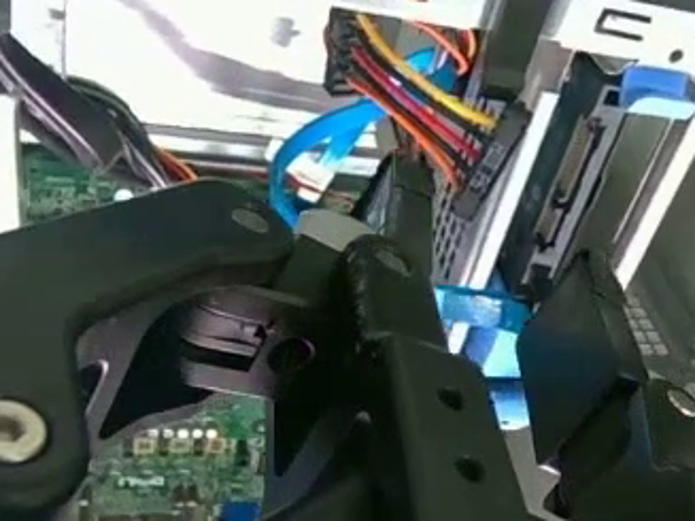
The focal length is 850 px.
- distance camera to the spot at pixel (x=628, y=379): 12.7 cm
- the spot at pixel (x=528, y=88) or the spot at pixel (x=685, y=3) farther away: the spot at pixel (x=528, y=88)
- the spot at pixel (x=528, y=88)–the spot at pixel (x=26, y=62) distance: 11.9 cm
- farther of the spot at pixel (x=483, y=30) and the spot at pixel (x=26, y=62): the spot at pixel (x=26, y=62)
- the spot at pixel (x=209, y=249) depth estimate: 10.9 cm
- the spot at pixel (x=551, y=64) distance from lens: 20.4 cm
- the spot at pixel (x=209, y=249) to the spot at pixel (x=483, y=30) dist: 8.9 cm
